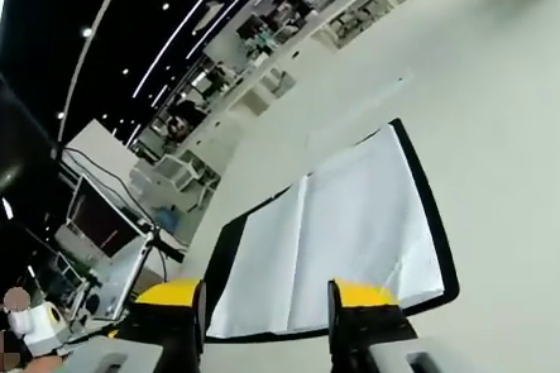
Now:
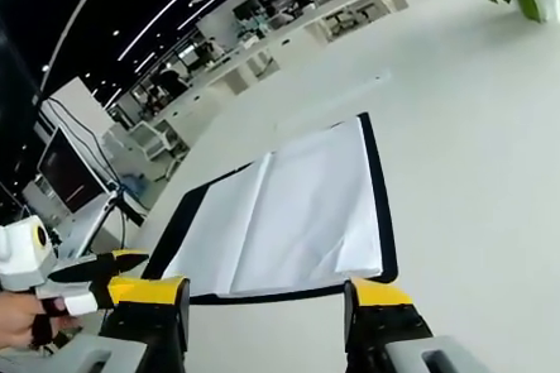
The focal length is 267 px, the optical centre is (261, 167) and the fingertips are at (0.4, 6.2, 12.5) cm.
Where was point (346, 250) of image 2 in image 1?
[406, 273]
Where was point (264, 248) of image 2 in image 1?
[318, 279]
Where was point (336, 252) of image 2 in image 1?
[396, 276]
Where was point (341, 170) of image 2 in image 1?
[385, 185]
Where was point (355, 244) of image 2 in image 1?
[414, 265]
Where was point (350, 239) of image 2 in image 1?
[408, 260]
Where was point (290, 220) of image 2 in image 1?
[340, 247]
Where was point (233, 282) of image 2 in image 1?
[289, 318]
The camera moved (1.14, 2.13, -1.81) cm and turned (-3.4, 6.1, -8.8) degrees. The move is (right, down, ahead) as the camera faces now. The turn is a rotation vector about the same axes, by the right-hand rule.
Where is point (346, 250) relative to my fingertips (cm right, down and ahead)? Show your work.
Same point in image 1: (406, 273)
Lens distortion: too large to triangulate
Depth ~ 24.6 cm
Right of the camera ~ 8.5 cm
Down from the camera ~ 8.3 cm
Offset = (right, down, depth) - fingertips = (8.5, 8.3, 24.6) - (0.4, 6.2, 12.5) = (8.1, 2.1, 12.1) cm
Between the fingers? no
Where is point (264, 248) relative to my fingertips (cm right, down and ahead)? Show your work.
Same point in image 1: (318, 279)
Lens distortion: too large to triangulate
Depth ~ 32.9 cm
Right of the camera ~ 0.4 cm
Down from the camera ~ 10.3 cm
Offset = (right, down, depth) - fingertips = (0.4, 10.3, 32.9) - (0.4, 6.2, 12.5) = (0.0, 4.1, 20.4) cm
Between the fingers? no
